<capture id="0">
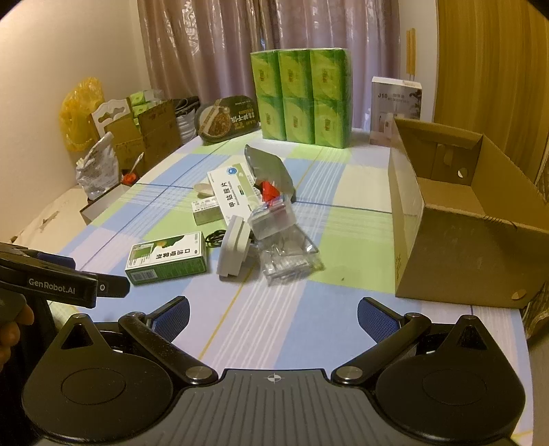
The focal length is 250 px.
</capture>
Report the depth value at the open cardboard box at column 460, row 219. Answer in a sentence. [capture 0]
From where the picture was taken, the open cardboard box at column 460, row 219 is about 190 mm away.
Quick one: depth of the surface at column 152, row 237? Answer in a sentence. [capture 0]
Measured from the camera, the surface at column 152, row 237 is 411 mm away.
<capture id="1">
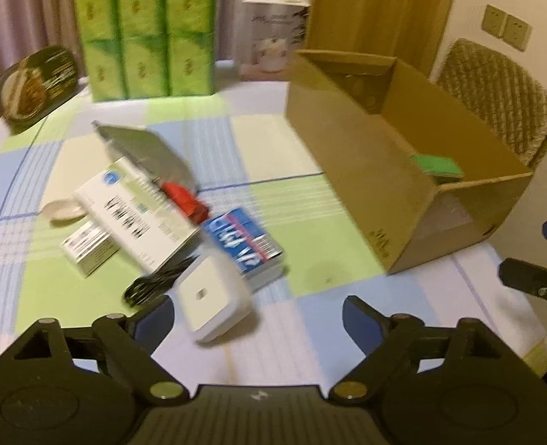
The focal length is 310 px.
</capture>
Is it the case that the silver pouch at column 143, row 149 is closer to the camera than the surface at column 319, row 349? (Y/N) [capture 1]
N
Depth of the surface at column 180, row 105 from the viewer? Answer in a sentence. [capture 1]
Relative to the camera, the surface at column 180, row 105 sits at a depth of 527 mm.
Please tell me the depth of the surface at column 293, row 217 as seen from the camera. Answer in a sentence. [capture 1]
The surface at column 293, row 217 is at a depth of 377 mm.
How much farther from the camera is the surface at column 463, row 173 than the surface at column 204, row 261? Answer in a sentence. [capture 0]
The extra depth of the surface at column 463, row 173 over the surface at column 204, row 261 is 106 mm.
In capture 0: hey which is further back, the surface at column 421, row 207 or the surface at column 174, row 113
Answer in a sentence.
Of the surface at column 421, row 207 and the surface at column 174, row 113, the one sitting further away is the surface at column 174, row 113.
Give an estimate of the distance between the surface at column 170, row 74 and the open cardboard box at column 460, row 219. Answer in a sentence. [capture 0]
A string stretched from the surface at column 170, row 74 to the open cardboard box at column 460, row 219 would measure 2113 mm.
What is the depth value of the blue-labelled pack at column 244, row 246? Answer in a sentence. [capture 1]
The blue-labelled pack at column 244, row 246 sits 299 mm from the camera.
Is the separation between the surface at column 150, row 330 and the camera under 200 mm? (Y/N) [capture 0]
Y
